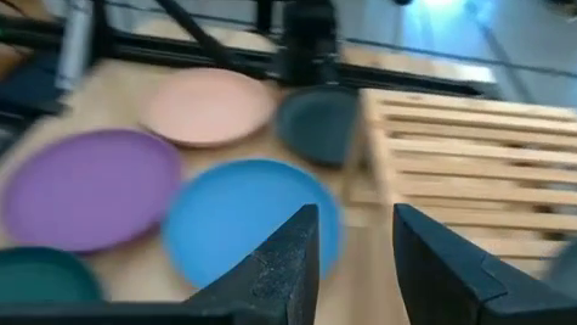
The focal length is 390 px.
Q1. Before grasping the teal plate seen at x=22, y=275, does the gripper need to go left?
A: Yes B: No
A1. A

Q2. Before grasping the blue plate seen at x=243, y=197, does the gripper need to go left?
A: Yes B: No
A2. A

Q3. In the picture from the camera on the wrist, what's the up/down difference between the teal plate seen at x=22, y=275 and the gripper's direction line?
A: up by 19.4 centimeters B: down by 19.4 centimeters
A3. B

Q4. How far ahead of your fingertips is the blue plate seen at x=243, y=197, counting only the way the gripper faces?
A: 34.6 centimeters B: 18.2 centimeters
A4. A

Q5. Ignoring left-right and up-down, how far ahead of the fingers along the gripper's axis is the teal plate seen at x=22, y=275?
A: 47.1 centimeters B: 21.9 centimeters C: 218.4 centimeters D: 101.5 centimeters
A5. B

